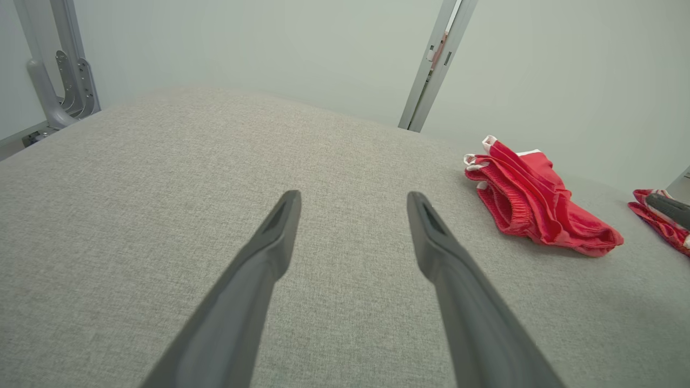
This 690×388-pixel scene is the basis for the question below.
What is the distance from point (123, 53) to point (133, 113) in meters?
0.640

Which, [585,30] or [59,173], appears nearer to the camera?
[59,173]

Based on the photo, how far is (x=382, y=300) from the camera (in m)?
0.209

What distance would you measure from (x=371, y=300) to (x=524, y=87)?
2.716 ft

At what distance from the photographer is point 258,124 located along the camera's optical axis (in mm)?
372

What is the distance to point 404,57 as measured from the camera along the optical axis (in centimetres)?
71.0

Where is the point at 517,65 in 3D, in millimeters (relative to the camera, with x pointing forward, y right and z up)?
(704, 481, 358)

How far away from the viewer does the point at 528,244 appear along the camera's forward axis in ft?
0.962

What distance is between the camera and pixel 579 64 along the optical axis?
69.1cm

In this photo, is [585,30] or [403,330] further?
[585,30]

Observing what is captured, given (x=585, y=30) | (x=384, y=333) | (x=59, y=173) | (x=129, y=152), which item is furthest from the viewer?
(x=585, y=30)

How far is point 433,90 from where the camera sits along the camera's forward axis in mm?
759

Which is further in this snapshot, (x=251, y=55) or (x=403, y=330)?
(x=251, y=55)

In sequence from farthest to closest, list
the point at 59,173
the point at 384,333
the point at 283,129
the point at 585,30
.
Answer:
1. the point at 585,30
2. the point at 283,129
3. the point at 59,173
4. the point at 384,333

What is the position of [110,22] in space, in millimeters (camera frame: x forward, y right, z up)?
(699, -671, 489)

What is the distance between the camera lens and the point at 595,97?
0.739 metres

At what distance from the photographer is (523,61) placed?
69.7 centimetres

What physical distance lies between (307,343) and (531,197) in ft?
0.875

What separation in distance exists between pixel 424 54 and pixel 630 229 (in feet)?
1.921

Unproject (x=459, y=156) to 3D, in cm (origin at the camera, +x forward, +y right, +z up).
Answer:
(44.3, 19.4, 6.3)

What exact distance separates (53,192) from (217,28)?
671mm

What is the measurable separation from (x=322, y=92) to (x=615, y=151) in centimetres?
98.7

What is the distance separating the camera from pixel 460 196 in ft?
1.100
